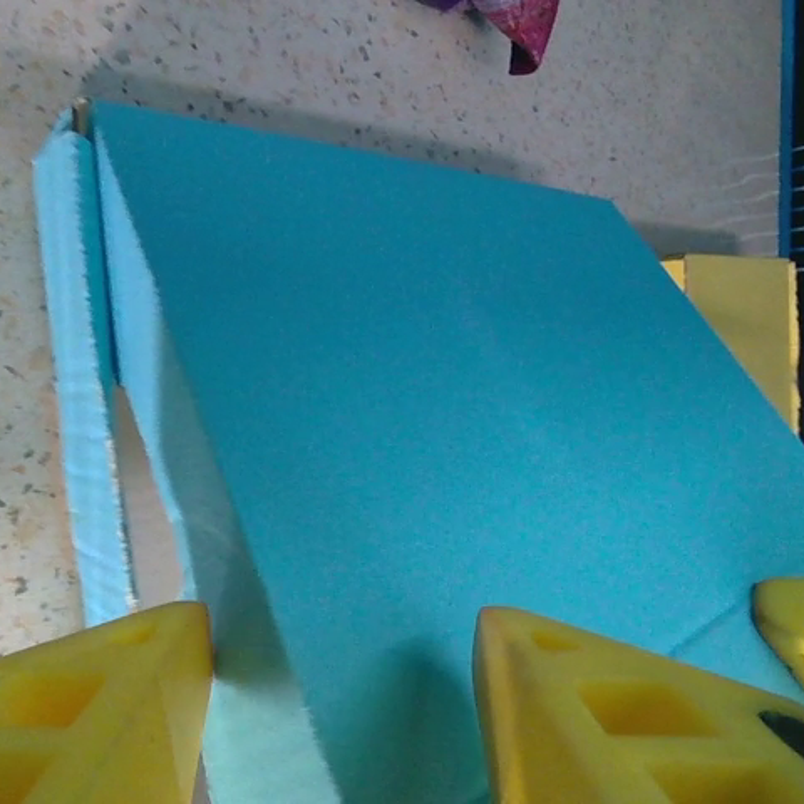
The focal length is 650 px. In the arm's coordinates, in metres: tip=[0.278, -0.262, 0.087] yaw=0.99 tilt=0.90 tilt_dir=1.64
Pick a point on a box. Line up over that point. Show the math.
Box: at (434, 369)
Spot straight below the gripper: (342, 640)
Error right in the image ≈ 0.043 m
Error up in the image ≈ 0.042 m
Image right, in the arm's axes = (cos(yaw), sin(yaw)) = (cos(0.99), sin(0.99)) = (0.549, 0.836)
Image up, in the arm's axes = (-sin(yaw), cos(yaw)) = (-0.836, 0.549)
Move = error right × image right + error up × image up = 0.043 × (0.549, 0.836) + 0.042 × (-0.836, 0.549) = (-0.012, 0.059) m
Goal = tip + move = (0.278, -0.262) + (-0.012, 0.059) = (0.266, -0.203) m
Length of the move = √((-0.012)² + 0.059²) = 0.060 m
Lined up already (within 0.02 m)? 0.060 ≥ 0.02, so no
